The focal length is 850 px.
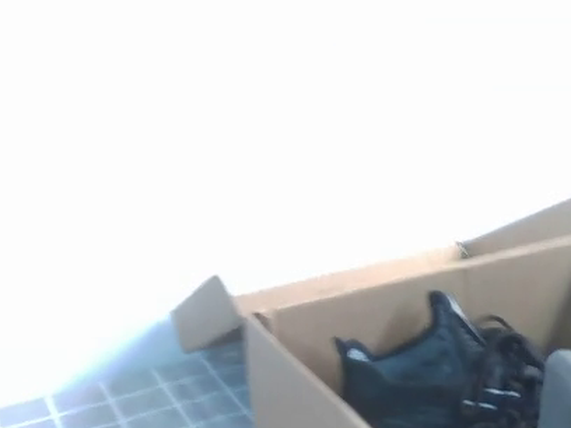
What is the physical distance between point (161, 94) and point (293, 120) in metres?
0.12

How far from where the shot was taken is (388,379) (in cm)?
56.5

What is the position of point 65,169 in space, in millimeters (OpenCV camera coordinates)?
(-176, -35, 681)

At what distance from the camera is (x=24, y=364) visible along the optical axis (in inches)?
28.78

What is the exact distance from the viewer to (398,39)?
2.512 feet

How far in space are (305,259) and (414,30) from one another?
23.3 centimetres

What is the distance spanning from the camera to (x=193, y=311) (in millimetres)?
698

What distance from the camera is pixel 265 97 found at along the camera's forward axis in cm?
73.0

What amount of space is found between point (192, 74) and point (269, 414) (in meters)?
0.28

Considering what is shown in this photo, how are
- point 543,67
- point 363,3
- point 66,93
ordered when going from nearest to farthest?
point 66,93
point 363,3
point 543,67

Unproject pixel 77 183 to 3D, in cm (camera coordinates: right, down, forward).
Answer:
(-16.8, -2.4, 69.0)

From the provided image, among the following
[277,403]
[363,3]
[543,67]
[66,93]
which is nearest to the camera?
[277,403]

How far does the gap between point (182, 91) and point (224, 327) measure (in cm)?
19.9

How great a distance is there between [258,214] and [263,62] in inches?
5.44

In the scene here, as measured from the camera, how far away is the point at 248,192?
757mm

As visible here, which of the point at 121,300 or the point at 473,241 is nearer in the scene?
the point at 121,300

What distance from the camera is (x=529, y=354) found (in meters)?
0.60

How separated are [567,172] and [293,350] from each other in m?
0.44

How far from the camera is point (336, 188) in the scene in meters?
0.79

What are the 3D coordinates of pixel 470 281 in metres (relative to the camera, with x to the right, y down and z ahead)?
(0.144, 0.053, 0.657)

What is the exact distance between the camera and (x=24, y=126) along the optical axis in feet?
2.15

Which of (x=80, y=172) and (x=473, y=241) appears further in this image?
(x=473, y=241)

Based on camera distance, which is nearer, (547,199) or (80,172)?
(80,172)
